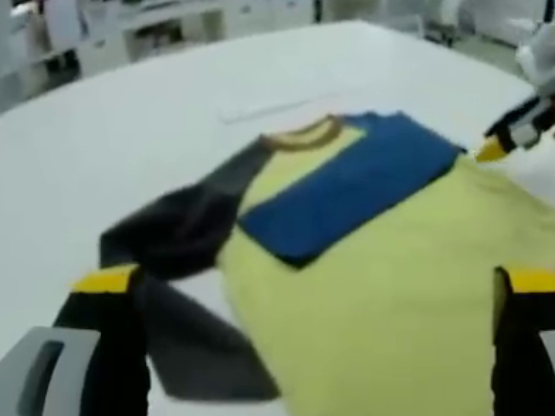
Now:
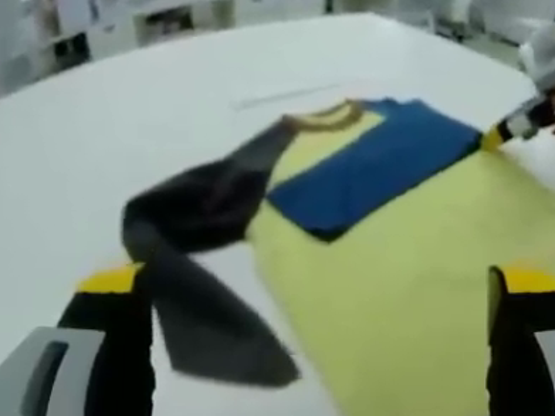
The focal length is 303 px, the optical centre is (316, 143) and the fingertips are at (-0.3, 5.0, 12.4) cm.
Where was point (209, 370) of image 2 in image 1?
[183, 391]
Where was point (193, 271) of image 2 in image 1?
[166, 298]
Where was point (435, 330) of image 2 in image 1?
[414, 353]
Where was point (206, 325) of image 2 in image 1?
[179, 350]
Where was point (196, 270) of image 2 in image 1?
[169, 297]
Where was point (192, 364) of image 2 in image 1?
[167, 385]
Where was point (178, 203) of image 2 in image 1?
[152, 230]
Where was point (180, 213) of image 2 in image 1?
[155, 240]
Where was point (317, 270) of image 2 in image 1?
[289, 297]
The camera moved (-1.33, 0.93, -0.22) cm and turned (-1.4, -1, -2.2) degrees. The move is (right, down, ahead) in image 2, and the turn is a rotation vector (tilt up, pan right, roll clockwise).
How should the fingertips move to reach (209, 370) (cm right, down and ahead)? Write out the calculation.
Match in image 1: (183, 391)
Lens distortion: too large to triangulate
Depth ≈ 16.1 cm
Right of the camera ≈ -7.6 cm
Down from the camera ≈ 16.2 cm
Offset = (right, down, depth) - fingertips = (-7.6, 16.2, 16.1) - (-0.3, 5.0, 12.4) = (-7.3, 11.2, 3.7) cm
Would the fingertips close on that exact spot? no
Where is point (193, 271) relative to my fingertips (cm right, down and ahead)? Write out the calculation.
Match in image 1: (166, 298)
Lens distortion: too large to triangulate
Depth ≈ 22.2 cm
Right of the camera ≈ -10.2 cm
Down from the camera ≈ 10.8 cm
Offset = (right, down, depth) - fingertips = (-10.2, 10.8, 22.2) - (-0.3, 5.0, 12.4) = (-9.9, 5.8, 9.8) cm
Would the fingertips close on that exact spot? no
